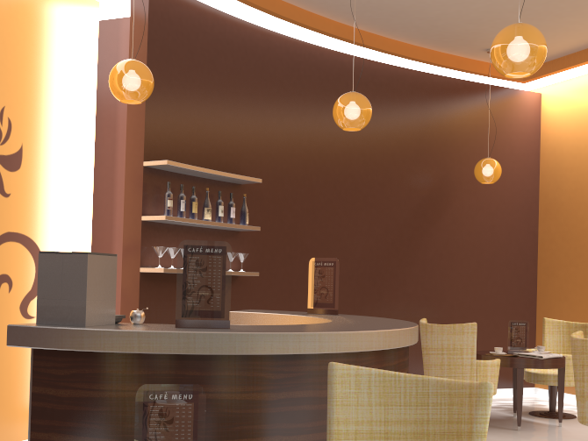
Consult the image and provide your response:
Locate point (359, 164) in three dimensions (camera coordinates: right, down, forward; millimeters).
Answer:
(710, -607, 8535)

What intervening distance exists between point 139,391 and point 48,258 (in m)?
1.50

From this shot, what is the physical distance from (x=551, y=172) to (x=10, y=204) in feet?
21.5

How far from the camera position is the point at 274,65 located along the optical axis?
7.79 metres

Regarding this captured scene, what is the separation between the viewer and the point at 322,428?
12.0 ft

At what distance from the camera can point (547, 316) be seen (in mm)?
9601

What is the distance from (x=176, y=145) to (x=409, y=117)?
3.28 meters

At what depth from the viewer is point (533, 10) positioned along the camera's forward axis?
7.63 m

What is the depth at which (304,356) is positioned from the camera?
361 centimetres

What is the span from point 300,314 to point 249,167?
2.31 meters

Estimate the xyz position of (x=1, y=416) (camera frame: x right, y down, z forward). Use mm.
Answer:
(-2252, 1504, 5862)

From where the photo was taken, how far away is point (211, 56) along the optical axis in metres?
7.14

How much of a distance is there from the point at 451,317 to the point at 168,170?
4.19 m

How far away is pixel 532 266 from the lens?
9.77 metres

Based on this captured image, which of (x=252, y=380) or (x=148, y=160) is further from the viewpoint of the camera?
(x=148, y=160)

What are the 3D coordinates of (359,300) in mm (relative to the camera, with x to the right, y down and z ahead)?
(711, 870, 8449)

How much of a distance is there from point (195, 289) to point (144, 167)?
2.93 meters

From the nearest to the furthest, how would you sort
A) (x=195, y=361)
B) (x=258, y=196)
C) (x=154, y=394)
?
(x=154, y=394) → (x=195, y=361) → (x=258, y=196)

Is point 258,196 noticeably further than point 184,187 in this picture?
Yes

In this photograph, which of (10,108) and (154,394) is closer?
(154,394)

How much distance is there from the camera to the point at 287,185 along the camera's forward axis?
7859mm

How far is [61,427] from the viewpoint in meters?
3.40

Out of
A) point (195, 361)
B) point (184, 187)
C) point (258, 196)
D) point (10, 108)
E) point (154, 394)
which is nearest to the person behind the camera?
point (154, 394)
